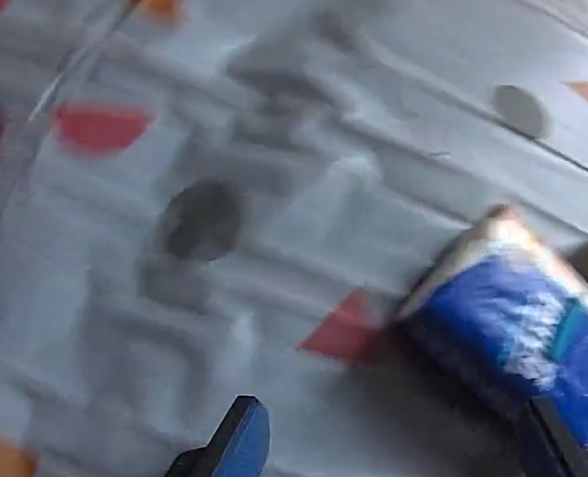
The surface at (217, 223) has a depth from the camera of 161 mm.
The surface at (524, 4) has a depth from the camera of 240 mm.
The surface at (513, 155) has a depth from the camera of 190 mm.
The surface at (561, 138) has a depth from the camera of 200 mm.
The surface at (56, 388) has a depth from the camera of 135 mm.
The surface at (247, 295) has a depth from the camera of 150 mm.
